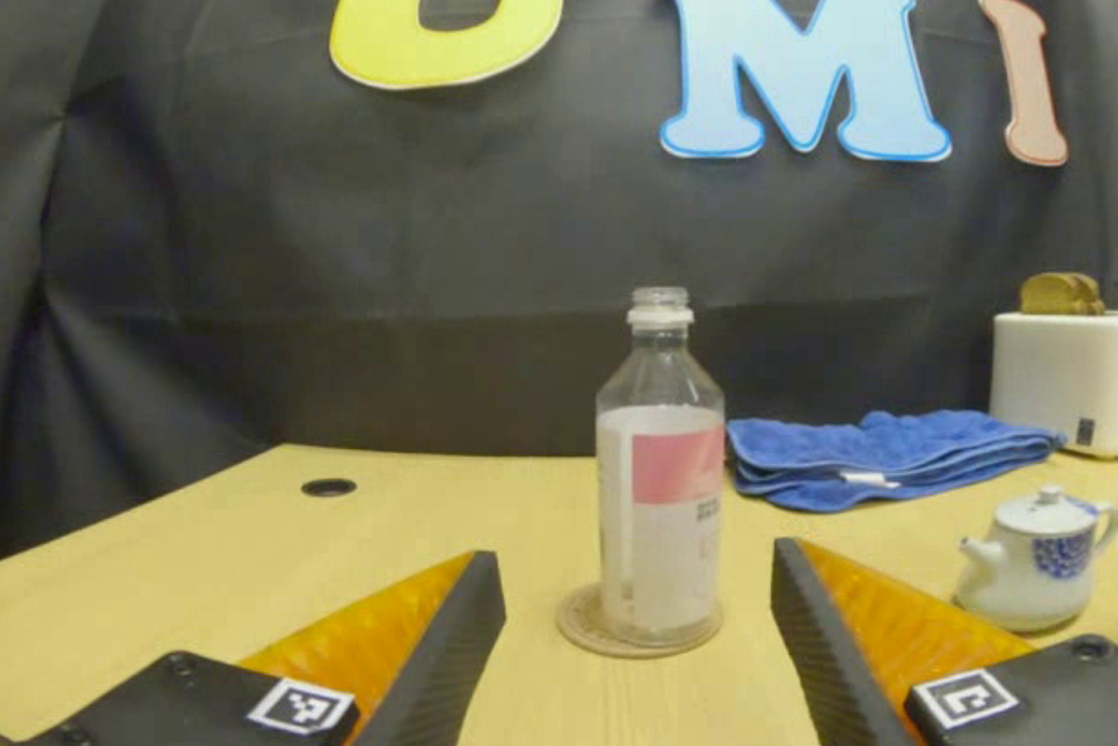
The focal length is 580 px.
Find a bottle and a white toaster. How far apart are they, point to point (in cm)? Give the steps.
Bottle: pixel (657, 403), depth ~ 25.4 cm
White toaster: pixel (1077, 361), depth ~ 50.7 cm
Difference across the image ~ 50.2 cm
Depth difference = 50.7 - 25.4 = 25.3 cm
Distance = sqrt(difference across the image**2 + depth difference**2) = sqrt(50.2**2 + 25.3**2) = 56.2 cm
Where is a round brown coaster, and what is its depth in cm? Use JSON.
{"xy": [584, 606], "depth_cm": 30.3}
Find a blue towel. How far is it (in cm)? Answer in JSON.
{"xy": [817, 466], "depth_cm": 49.4}
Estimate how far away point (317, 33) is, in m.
0.609
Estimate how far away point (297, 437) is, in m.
0.613
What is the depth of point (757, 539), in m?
0.407
